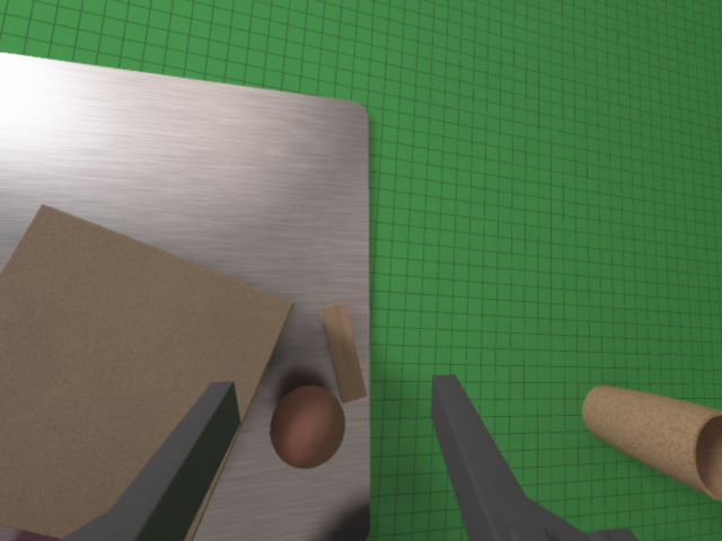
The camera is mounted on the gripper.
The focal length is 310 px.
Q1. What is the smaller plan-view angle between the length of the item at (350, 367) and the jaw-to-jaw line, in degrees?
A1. 78

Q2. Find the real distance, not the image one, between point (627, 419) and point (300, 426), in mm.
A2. 223

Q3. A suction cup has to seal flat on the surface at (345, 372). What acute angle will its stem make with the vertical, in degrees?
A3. 0

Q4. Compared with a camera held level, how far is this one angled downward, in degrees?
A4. 77

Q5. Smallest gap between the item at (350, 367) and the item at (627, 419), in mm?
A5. 180

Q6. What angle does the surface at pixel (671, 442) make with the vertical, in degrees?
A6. 1

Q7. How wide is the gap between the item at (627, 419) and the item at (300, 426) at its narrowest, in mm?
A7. 195

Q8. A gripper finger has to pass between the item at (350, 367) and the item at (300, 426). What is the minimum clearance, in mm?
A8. 5

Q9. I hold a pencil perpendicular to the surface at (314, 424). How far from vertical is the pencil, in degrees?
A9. 22

